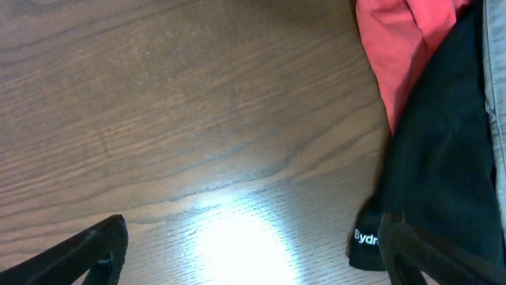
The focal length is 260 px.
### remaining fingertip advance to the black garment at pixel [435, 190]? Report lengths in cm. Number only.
12.4

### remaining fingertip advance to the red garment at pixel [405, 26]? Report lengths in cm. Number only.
17.2

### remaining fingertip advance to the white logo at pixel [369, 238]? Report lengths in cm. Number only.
11.7

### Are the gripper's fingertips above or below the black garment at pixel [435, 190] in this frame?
below

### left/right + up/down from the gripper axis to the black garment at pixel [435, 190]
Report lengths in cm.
right by 16.9, then down by 6.7

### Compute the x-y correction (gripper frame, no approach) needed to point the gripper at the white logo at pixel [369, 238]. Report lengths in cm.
right by 11.6, then down by 12.0

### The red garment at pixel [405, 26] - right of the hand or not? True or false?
true

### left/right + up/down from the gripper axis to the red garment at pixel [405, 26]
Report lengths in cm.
right by 13.4, then up by 7.0

